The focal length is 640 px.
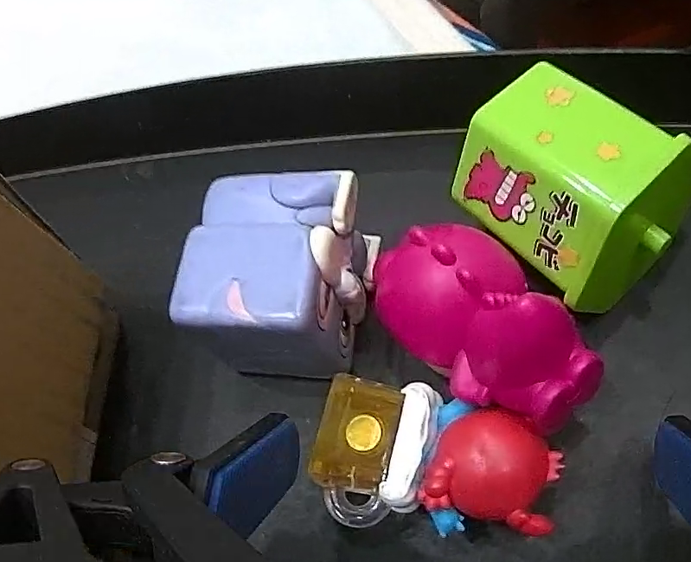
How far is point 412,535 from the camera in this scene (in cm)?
16.1

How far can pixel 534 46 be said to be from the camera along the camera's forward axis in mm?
357

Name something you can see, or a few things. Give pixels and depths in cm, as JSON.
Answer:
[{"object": "magenta toy", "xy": [481, 316], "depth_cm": 14.3}]

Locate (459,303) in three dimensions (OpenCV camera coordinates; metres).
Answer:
(0.026, 0.005, 0.148)

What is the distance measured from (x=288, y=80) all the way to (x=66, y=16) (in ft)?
0.72

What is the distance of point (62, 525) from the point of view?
0.08m

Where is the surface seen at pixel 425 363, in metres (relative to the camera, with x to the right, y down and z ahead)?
(0.020, 0.021, 0.162)

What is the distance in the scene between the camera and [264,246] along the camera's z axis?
0.16 metres

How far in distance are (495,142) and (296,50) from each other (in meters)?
0.14

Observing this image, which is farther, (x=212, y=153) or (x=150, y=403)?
(x=212, y=153)

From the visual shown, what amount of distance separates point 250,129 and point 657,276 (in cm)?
14.7

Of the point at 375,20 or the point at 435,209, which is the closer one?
the point at 435,209

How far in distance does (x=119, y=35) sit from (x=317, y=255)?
0.735 ft

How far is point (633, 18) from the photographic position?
42.6 cm

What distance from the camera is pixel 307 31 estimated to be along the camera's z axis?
26.4 cm

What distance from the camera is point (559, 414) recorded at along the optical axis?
13.9cm

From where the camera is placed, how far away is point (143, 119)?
0.749 feet

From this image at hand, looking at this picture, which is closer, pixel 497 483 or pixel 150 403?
pixel 497 483
